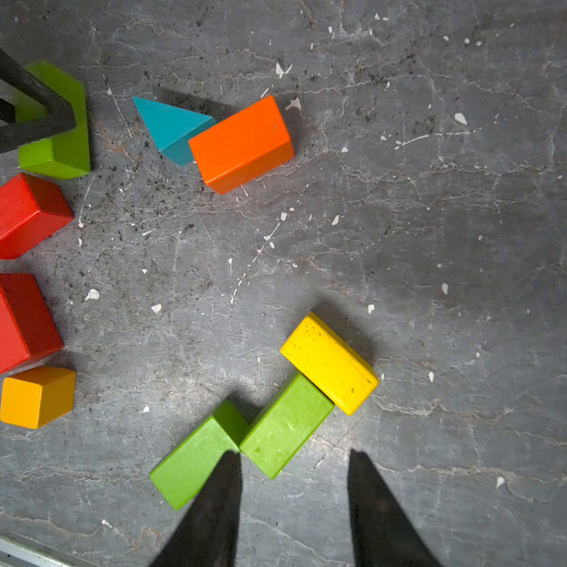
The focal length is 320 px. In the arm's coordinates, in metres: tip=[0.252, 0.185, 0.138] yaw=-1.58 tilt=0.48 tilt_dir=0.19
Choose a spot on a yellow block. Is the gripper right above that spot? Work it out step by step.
Yellow block: pixel (331, 365)
Where the gripper would land: (319, 372)
Gap right in the image ~ 0.008 m
Gap up in the image ~ 0.005 m
Image right, in the arm's axes = (cos(yaw), sin(yaw)) = (cos(-1.58), sin(-1.58)) = (-0.009, -1.000)
Image up, in the arm's axes = (-sin(yaw), cos(yaw)) = (1.000, -0.009)
Move = gap right * image right + gap up * image up = 0.008 * (-0.009, -1.000) + 0.005 * (1.000, -0.009) = (0.005, -0.008) m
Target = tip + move = (0.252, 0.185) + (0.005, -0.008) = (0.257, 0.177) m
Distance to move = sqrt(0.005**2 + (-0.008)**2) = 0.009 m
Lined up (within 0.02 m)? 0.009 < 0.02, so yes
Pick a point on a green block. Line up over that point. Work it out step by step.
Green block: pixel (297, 410)
Where the gripper would land: (319, 372)
Gap right in the image ~ -0.013 m
Gap up in the image ~ -0.022 m
Image right, in the arm's axes = (cos(yaw), sin(yaw)) = (cos(-1.58), sin(-1.58)) = (-0.009, -1.000)
Image up, in the arm's axes = (-sin(yaw), cos(yaw)) = (1.000, -0.009)
Move = gap right * image right + gap up * image up = -0.013 * (-0.009, -1.000) + (-0.022) * (1.000, -0.009) = (-0.022, 0.013) m
Target = tip + move = (0.252, 0.185) + (-0.022, 0.013) = (0.230, 0.198) m
Distance to move = sqrt((-0.022)**2 + 0.013**2) = 0.026 m
Already lined up (within 0.02 m)? 0.026 >= 0.02, so no
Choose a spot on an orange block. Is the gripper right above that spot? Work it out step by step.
Orange block: pixel (244, 146)
Where the gripper would land: (319, 372)
Gap right in the image ~ -0.047 m
Gap up in the image ~ 0.130 m
Image right, in the arm's axes = (cos(yaw), sin(yaw)) = (cos(-1.58), sin(-1.58)) = (-0.009, -1.000)
Image up, in the arm's axes = (-sin(yaw), cos(yaw)) = (1.000, -0.009)
Move = gap right * image right + gap up * image up = -0.047 * (-0.009, -1.000) + 0.130 * (1.000, -0.009) = (0.130, 0.046) m
Target = tip + move = (0.252, 0.185) + (0.130, 0.046) = (0.382, 0.231) m
Distance to move = sqrt(0.130**2 + 0.046**2) = 0.138 m
Lined up (within 0.02 m)? 0.138 >= 0.02, so no
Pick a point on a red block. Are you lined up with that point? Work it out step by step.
Red block: pixel (26, 211)
Where the gripper would land: (319, 372)
Gap right in the image ~ -0.196 m
Gap up in the image ~ 0.094 m
Image right, in the arm's axes = (cos(yaw), sin(yaw)) = (cos(-1.58), sin(-1.58)) = (-0.009, -1.000)
Image up, in the arm's axes = (-sin(yaw), cos(yaw)) = (1.000, -0.009)
Move = gap right * image right + gap up * image up = -0.196 * (-0.009, -1.000) + 0.094 * (1.000, -0.009) = (0.096, 0.195) m
Target = tip + move = (0.252, 0.185) + (0.096, 0.195) = (0.348, 0.380) m
Distance to move = sqrt(0.096**2 + 0.195**2) = 0.217 m
Lined up (within 0.02 m)? 0.217 >= 0.02, so no
